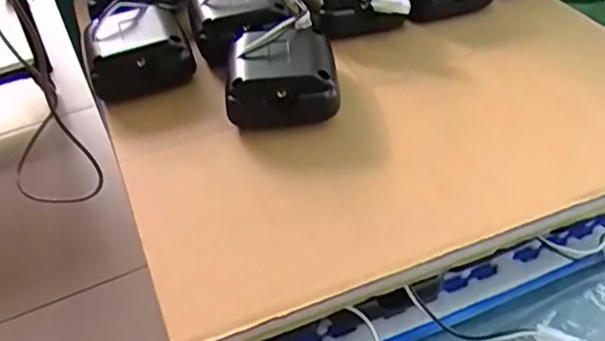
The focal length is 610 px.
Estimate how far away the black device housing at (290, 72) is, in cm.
36.3
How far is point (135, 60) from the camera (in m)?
0.385
